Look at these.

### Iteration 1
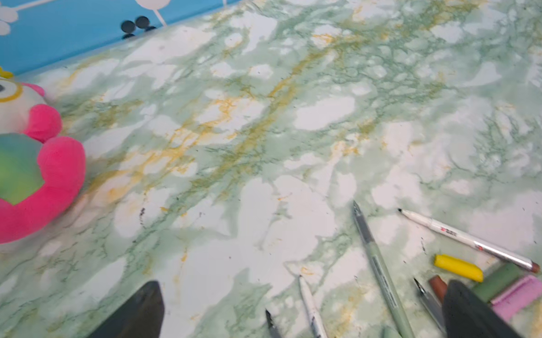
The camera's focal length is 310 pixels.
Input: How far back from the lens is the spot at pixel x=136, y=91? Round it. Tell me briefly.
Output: Close to 42 cm.
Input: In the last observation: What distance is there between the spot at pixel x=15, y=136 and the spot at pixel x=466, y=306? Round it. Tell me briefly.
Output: Straight line: 39 cm.

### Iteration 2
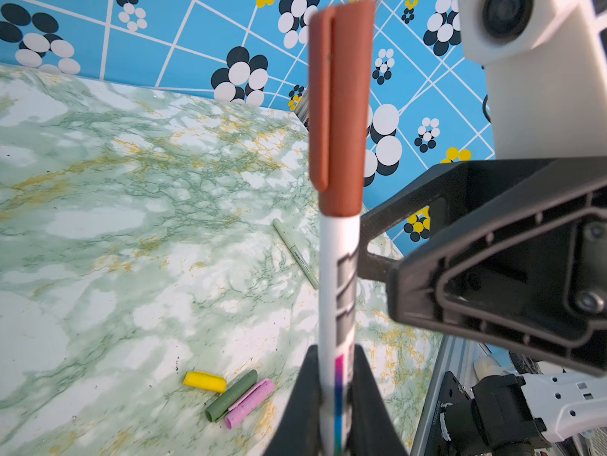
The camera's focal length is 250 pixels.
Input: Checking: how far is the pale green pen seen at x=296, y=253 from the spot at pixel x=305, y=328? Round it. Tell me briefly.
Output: Approximately 12 cm.
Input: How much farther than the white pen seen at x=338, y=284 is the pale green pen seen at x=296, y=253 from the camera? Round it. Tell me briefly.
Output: 39 cm more distance.
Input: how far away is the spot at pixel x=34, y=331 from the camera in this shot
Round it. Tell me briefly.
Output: That's 25 cm.
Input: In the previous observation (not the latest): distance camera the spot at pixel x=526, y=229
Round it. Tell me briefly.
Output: It's roughly 30 cm from the lens.
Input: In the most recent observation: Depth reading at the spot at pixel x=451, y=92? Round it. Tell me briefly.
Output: I'd estimate 57 cm.
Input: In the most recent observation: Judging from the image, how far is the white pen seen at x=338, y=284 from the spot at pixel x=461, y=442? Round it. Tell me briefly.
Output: The distance is about 49 cm.
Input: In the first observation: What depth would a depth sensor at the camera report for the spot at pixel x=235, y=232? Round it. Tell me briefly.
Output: The depth is 33 cm.
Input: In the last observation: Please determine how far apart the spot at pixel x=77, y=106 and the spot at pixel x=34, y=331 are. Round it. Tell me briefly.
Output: That's roughly 29 cm.
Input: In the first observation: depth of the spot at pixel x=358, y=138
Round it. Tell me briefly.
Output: 36 cm or so.
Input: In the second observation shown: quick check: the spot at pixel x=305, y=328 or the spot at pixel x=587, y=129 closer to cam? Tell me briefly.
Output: Pretty sure it's the spot at pixel x=587, y=129.
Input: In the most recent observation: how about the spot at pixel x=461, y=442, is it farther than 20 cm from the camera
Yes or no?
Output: yes
